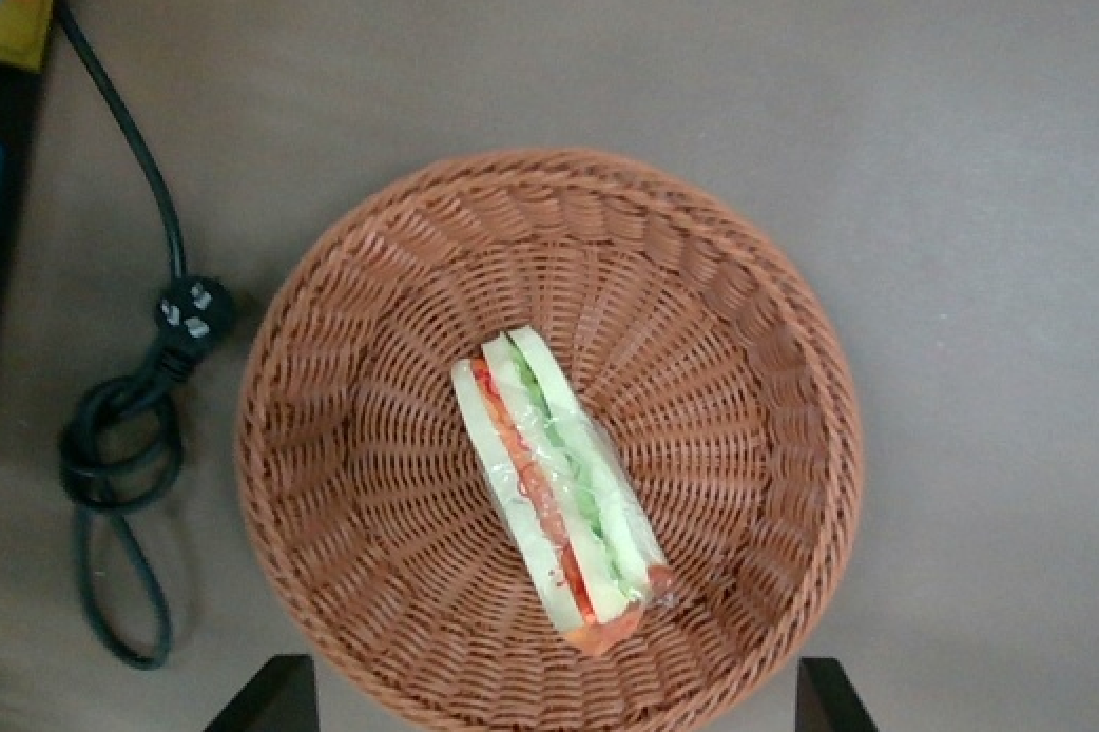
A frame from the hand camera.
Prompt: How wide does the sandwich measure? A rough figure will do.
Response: 5 centimeters.

